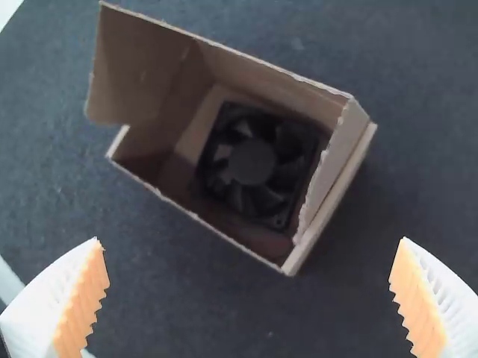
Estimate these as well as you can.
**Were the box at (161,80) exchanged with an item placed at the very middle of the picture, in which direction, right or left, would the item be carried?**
left

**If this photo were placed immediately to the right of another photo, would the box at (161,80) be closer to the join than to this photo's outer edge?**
yes

